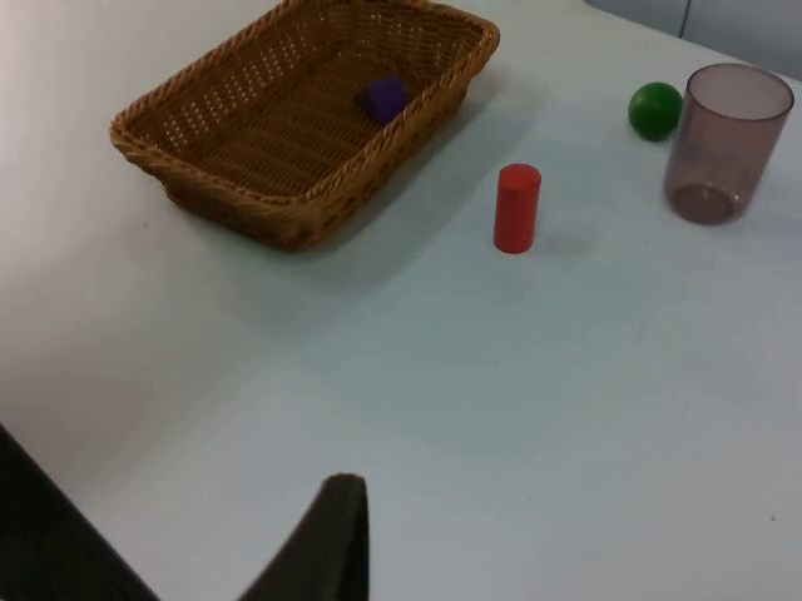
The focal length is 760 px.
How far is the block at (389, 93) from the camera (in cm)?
63.3
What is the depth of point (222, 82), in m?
0.64
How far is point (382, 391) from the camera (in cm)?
48.3
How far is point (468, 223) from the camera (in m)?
0.58
